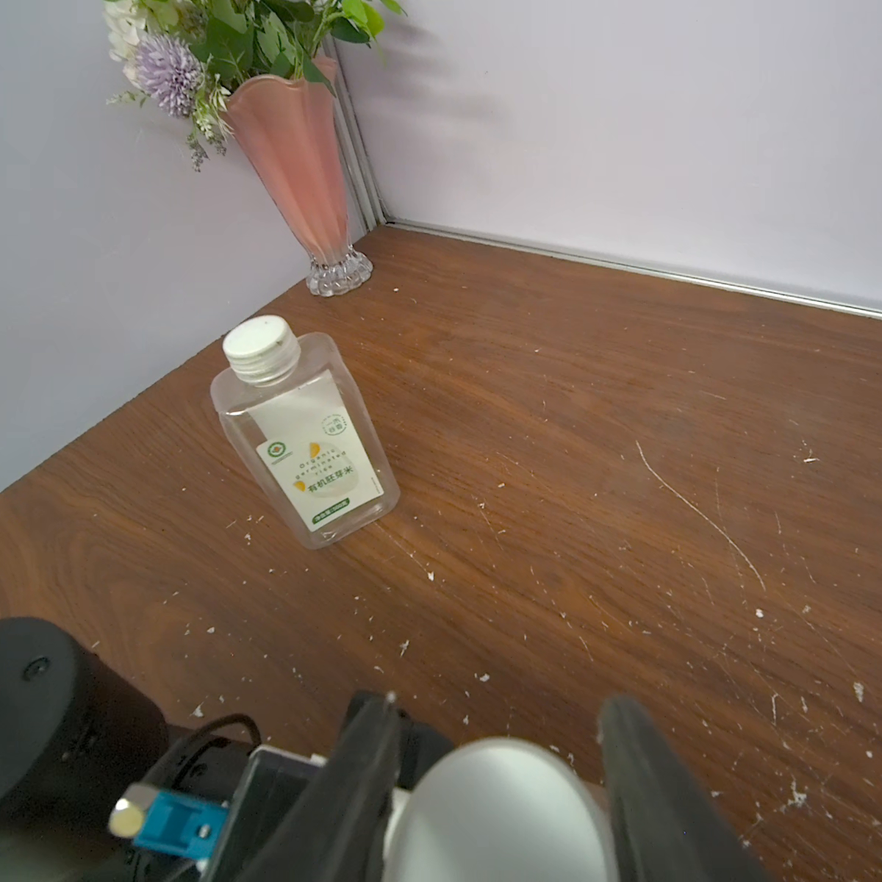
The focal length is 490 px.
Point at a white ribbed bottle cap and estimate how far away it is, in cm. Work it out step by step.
Position in the image: (259, 344)
Edges: (231, 365), (293, 334)
Size in the image = sqrt((293 - 231)^2 + (365 - 334)^2) = 69 px
Physical size ≈ 4.1 cm
Depth = focal length * physical size / size in the image = 490 * 4.1 / 69 = 29.1 cm
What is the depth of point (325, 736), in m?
0.298
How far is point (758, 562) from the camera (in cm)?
33.4
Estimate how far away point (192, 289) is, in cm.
61.5
